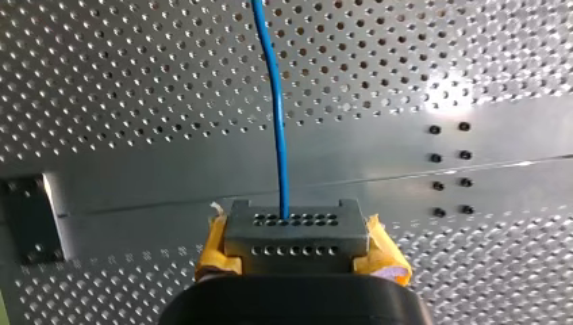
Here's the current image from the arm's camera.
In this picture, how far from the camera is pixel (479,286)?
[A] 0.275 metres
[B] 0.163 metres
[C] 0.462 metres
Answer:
[C]
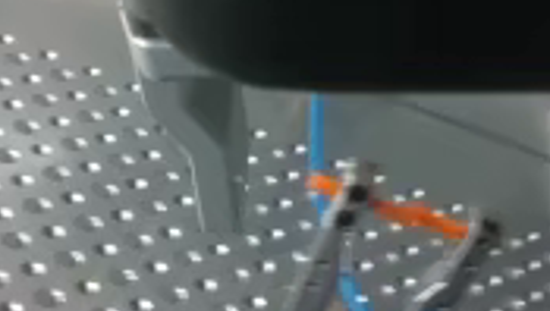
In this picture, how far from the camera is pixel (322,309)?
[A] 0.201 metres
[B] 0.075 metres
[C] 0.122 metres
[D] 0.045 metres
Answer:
[A]
